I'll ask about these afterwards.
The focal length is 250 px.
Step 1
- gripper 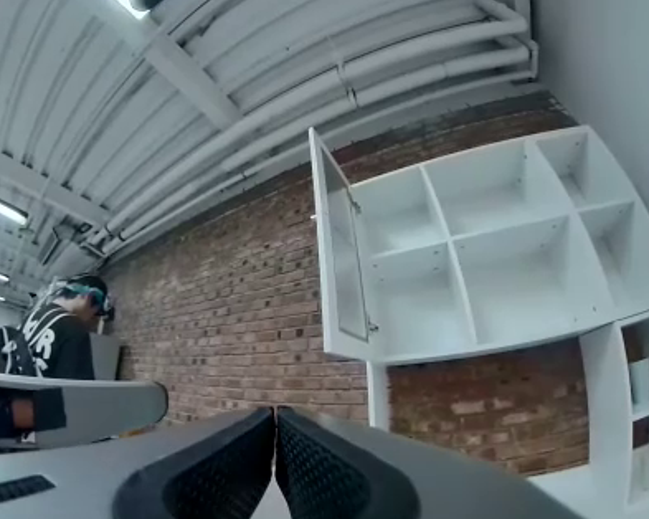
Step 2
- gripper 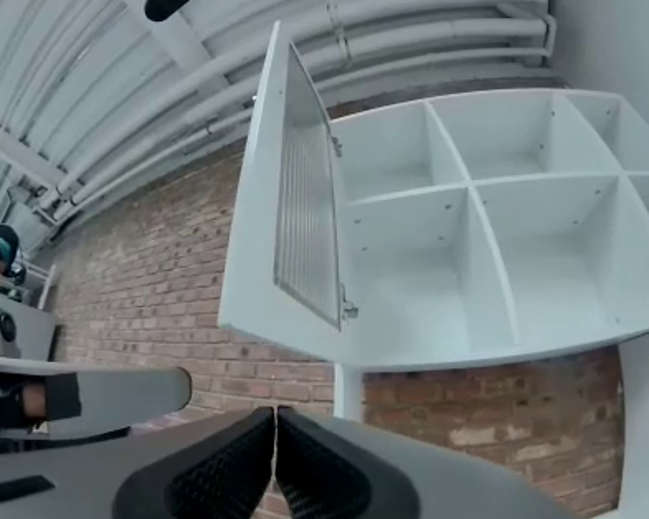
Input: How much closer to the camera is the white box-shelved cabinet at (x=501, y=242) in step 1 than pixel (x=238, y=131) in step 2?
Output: 62.1 centimetres
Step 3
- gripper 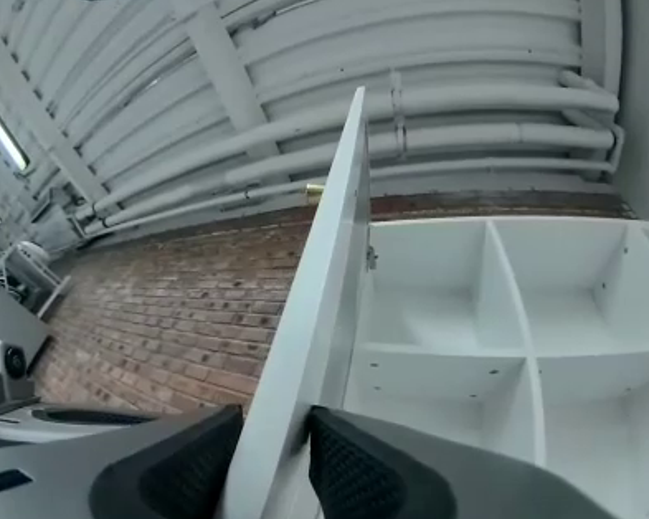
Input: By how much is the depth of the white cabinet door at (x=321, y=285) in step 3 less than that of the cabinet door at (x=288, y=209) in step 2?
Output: 14.9 centimetres
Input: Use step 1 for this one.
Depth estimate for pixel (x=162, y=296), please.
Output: 168.7 centimetres
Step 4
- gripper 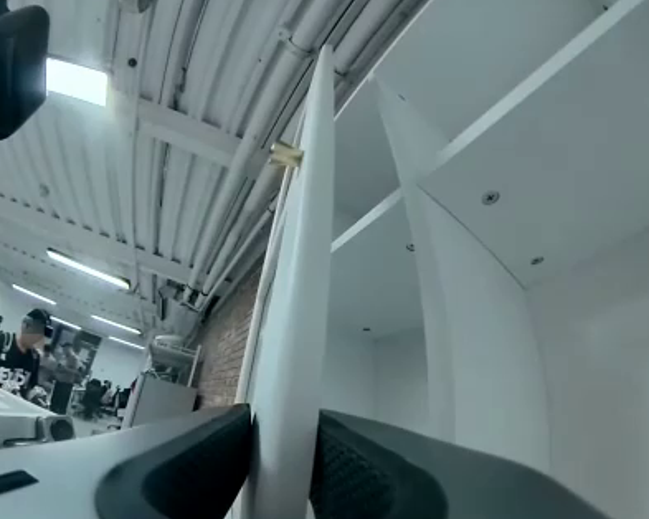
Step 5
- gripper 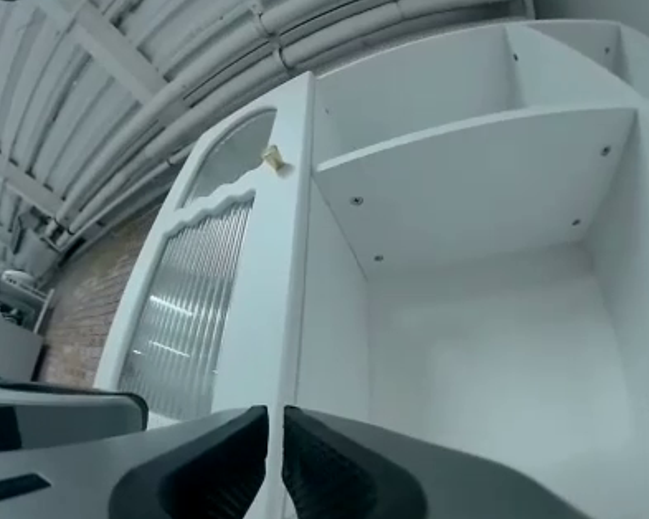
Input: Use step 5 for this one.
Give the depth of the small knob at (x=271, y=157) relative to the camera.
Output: 26.8 centimetres
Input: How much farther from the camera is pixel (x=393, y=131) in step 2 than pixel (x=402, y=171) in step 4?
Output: 49.6 centimetres
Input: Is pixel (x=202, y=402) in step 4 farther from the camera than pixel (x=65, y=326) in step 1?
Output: yes
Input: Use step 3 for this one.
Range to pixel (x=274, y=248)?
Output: 116.4 centimetres
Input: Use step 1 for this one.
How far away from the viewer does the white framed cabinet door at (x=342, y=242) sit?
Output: 66.2 centimetres
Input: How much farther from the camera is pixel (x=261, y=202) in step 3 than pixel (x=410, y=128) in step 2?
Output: 73.3 centimetres
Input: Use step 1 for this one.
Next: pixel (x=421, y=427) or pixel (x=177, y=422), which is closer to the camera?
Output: pixel (x=421, y=427)
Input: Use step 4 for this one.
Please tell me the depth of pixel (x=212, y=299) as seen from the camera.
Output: 321.4 centimetres
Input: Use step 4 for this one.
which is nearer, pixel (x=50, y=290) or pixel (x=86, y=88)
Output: pixel (x=86, y=88)
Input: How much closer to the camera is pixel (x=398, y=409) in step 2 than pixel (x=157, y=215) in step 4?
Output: 151.0 centimetres
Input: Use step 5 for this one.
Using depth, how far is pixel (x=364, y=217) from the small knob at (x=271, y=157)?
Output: 14.9 centimetres
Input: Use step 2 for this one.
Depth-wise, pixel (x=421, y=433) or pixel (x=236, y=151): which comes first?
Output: pixel (x=421, y=433)
